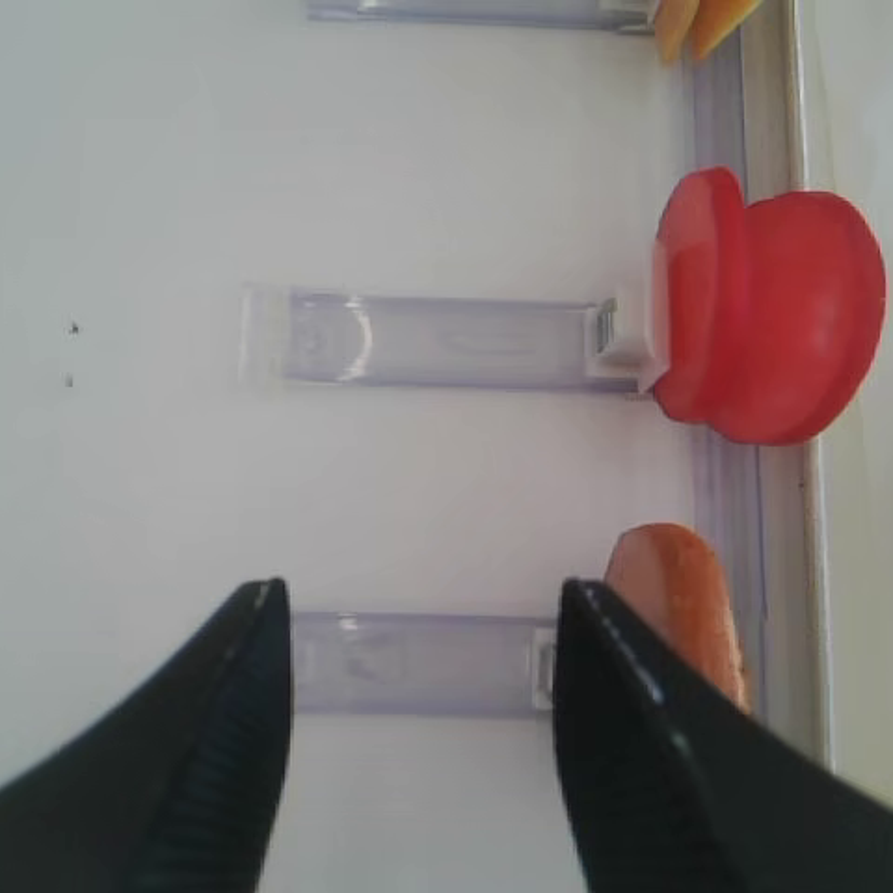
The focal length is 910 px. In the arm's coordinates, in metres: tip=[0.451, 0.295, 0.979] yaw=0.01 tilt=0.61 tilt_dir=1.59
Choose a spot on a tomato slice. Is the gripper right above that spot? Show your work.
Tomato slice: pixel (700, 233)
Spot straight below the gripper: (419, 622)
Offset right in the picture: about 0.084 m
Offset up in the picture: about 0.113 m
Picture right, in the arm's axes = (cos(yaw), sin(yaw)) = (cos(0.01), sin(0.01)) = (1.000, 0.010)
Picture up, in the arm's axes = (-sin(yaw), cos(yaw)) = (-0.010, 1.000)
Move = offset right * picture right + offset up * picture up = 0.084 * (1.000, 0.010) + 0.113 * (-0.010, 1.000) = (0.083, 0.114) m
Goal = tip + move = (0.451, 0.295) + (0.083, 0.114) = (0.534, 0.409) m
Length of the move = sqrt(0.083^2 + 0.114^2) = 0.141 m
Lined up (within 0.02 m)? 0.141 >= 0.02, so no
